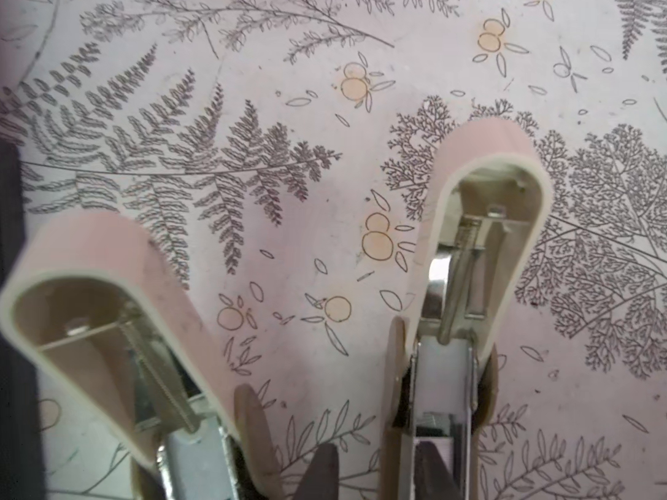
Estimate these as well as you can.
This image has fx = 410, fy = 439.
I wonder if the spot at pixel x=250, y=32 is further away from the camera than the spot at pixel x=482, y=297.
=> yep
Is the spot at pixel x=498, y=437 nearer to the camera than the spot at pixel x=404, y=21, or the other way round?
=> spot at pixel x=498, y=437
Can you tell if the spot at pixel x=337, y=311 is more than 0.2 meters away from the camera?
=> nope
